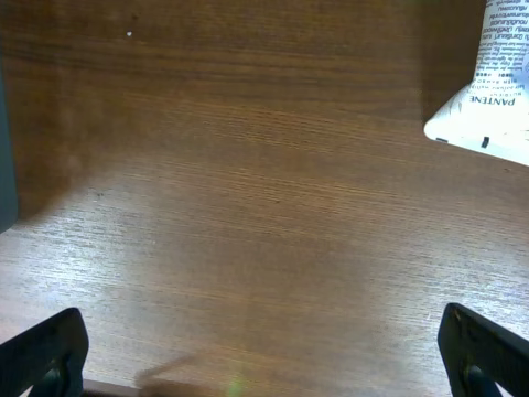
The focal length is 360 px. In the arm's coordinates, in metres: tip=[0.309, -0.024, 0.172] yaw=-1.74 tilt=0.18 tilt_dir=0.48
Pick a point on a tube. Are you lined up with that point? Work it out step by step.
Tube: pixel (496, 120)
Where the gripper would land: (291, 170)
Offset right in the picture ≈ 0.116 m
Offset up in the picture ≈ 0.044 m
Picture right, in the arm's axes = (cos(yaw), sin(yaw)) = (cos(-1.74), sin(-1.74)) = (-0.168, -0.986)
Picture up, in the arm's axes = (-sin(yaw), cos(yaw)) = (0.986, -0.168)
Move = offset right × picture right + offset up × picture up = 0.116 × (-0.168, -0.986) + 0.044 × (0.986, -0.168) = (0.024, -0.122) m
Target = tip + move = (0.309, -0.024) + (0.024, -0.122) = (0.333, -0.146) m
Length of the move = √(0.024² + (-0.122)²) = 0.124 m
Lined up (within 0.02 m)? 0.124 ≥ 0.02, so no
